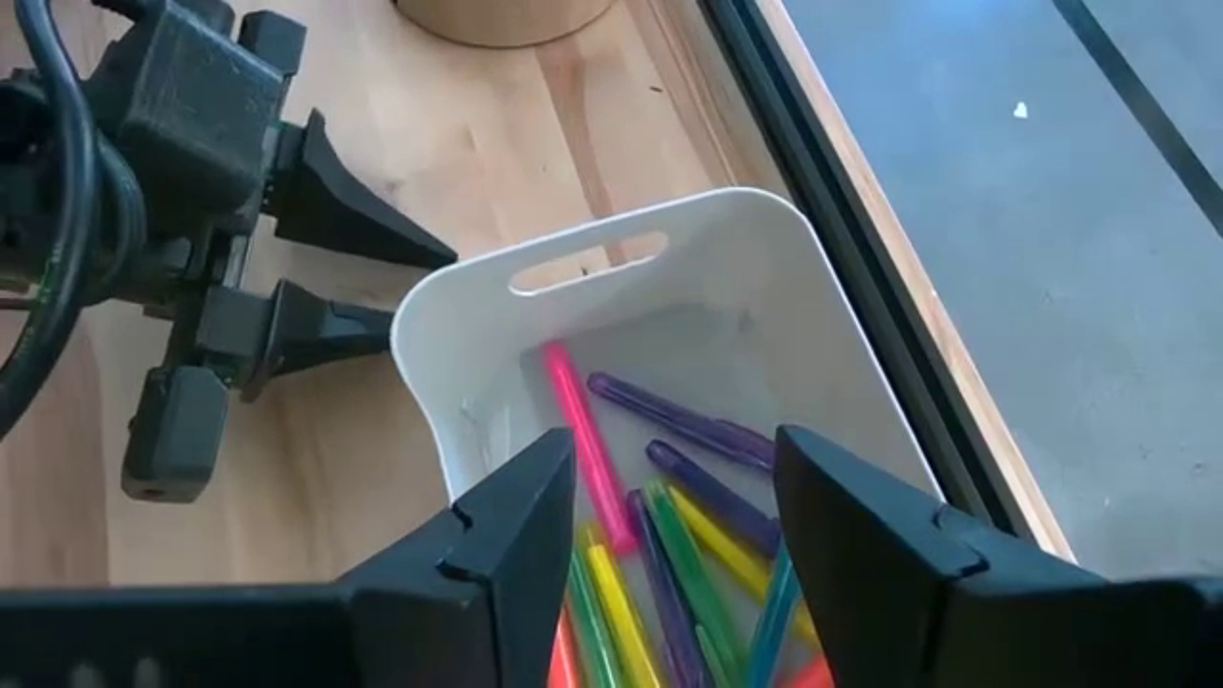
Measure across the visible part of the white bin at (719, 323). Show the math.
True size ≈ 14.3 cm
Opposite edges: (392, 346), (864, 340)
Size in the image = √((864 − 392)² + (346 − 340)²) = 472 px
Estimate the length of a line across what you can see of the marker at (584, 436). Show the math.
True size ≈ 9.0 cm
Opposite edges: (548, 342), (629, 552)
Size in the image = √((629 − 548)² + (552 − 342)²) = 225 px
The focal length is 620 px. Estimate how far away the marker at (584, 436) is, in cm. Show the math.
Depth = focal length × true size / size in the image = 620 × 9.0 / 225 = 24.8 cm
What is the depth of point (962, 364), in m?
0.257
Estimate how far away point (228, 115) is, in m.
0.167
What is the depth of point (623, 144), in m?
0.305
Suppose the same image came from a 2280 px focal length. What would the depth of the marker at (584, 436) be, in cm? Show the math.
Depth = focal length × true size / size in the image = 2280 × 9.0 / 225 = 91.2 cm
